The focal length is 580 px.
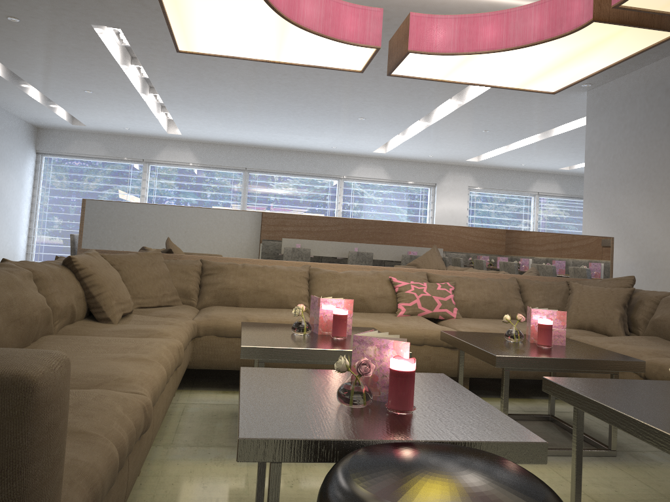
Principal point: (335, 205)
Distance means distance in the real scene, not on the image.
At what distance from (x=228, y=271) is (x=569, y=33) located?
7.60 feet

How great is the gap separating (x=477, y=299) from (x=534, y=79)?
56.3 inches

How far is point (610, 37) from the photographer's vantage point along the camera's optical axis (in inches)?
111

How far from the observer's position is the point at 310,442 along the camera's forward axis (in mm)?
1160

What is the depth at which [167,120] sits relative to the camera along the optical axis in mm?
9428

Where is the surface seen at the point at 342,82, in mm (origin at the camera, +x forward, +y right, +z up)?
(5983, 78, 1272)

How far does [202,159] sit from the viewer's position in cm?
1023

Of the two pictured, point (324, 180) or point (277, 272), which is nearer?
point (277, 272)

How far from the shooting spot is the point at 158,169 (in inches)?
404

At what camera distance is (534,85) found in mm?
3673

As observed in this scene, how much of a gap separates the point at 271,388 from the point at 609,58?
2.61m

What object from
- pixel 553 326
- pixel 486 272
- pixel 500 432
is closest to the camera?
pixel 500 432

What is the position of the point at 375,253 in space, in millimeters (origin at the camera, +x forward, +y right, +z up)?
(4027, 285, -333)

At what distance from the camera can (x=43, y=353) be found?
818 millimetres

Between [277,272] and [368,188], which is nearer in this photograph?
[277,272]

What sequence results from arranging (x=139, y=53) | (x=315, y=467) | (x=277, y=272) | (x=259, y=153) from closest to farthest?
1. (x=315, y=467)
2. (x=277, y=272)
3. (x=139, y=53)
4. (x=259, y=153)

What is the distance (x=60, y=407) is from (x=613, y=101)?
5521 mm

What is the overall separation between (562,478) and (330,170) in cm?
865

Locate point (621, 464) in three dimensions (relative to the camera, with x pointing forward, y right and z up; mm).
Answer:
(2335, 1155, -1046)

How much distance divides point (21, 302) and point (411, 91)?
4.89m

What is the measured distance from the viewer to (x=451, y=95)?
6185 millimetres

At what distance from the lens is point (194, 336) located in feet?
9.67

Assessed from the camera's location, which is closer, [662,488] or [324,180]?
[662,488]
